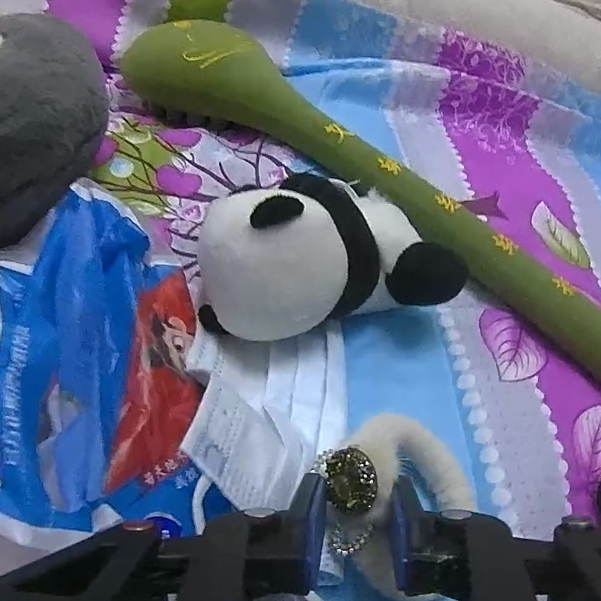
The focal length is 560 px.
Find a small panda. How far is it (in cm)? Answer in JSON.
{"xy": [299, 254], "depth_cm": 19.4}
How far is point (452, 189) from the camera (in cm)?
32.0
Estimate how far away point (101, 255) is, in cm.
16.4
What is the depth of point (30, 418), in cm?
11.0
